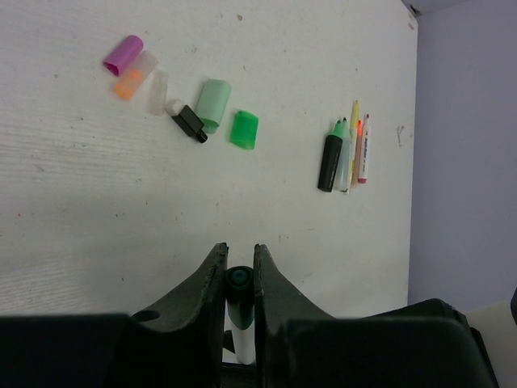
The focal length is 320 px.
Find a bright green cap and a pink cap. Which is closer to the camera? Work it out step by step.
Bright green cap: at (243, 135), depth ~ 29.8 cm
Pink cap: at (128, 50), depth ~ 21.6 cm
Compare the depths: 21.6 < 29.8
Closer to the camera: pink cap
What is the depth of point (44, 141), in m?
0.19
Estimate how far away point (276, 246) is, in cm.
35.7
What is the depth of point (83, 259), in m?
0.21
